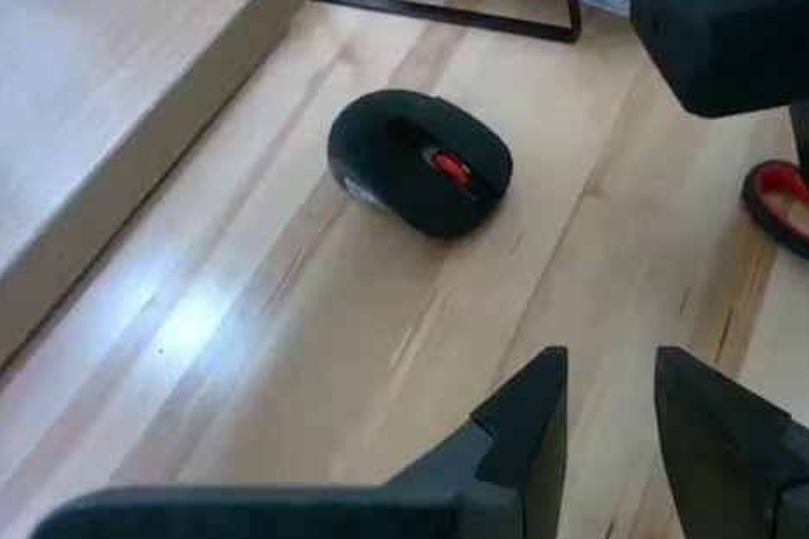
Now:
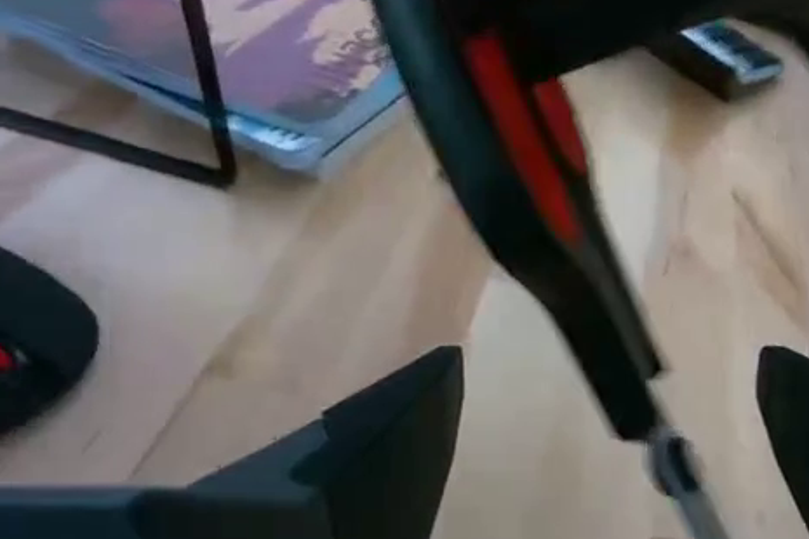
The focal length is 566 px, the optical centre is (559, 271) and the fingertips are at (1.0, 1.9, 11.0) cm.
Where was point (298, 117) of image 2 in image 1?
out of view
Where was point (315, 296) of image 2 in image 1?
[660, 129]
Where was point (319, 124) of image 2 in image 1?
out of view
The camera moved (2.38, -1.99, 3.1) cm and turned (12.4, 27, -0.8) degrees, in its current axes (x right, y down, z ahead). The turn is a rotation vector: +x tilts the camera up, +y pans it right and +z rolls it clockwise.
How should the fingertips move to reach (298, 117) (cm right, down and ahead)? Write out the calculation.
Same point in image 1: out of view, so can't triangulate
Depth by eye: about 27.5 cm
Right of the camera: about -12.8 cm
Down from the camera: about -7.6 cm
Offset = (right, down, depth) - fingertips = (-12.8, -7.6, 27.5) - (1.0, 1.9, 11.0) = (-13.8, -9.5, 16.5) cm
Between the fingers? no
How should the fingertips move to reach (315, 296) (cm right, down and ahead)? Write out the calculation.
Same point in image 1: (660, 129)
Lens distortion: small
With the camera's turn undone = (660, 129) rotated by (-12.4, -27, 0.8) degrees = (388, 254)
Parallax in x = 388 - 315 = 73 px
Pixels from centre = 388 - 559 = -171 px
Depth = (focal length * move right - pixels from centre * move ahead) / parallax = (566 * 2.38 - (-171) * 3.1) / 73 = (1347.08 - (-530.1)) / 73 = 1877.18 / 73 = 25.7 cm
Right of the camera = (x - centre x) * depth / focal length = (315 - 559) * 25.7 / 566 = -11.1 cm
Down from the camera = (y - centre y) * depth / focal length = (296 - 271) * 25.7 / 566 = 1.1 cm
Offset = (right, down, depth) - fingertips = (-11.1, 1.1, 25.7) - (1.0, 1.9, 11.0) = (-12.1, -0.8, 14.7) cm
Between the fingers? no
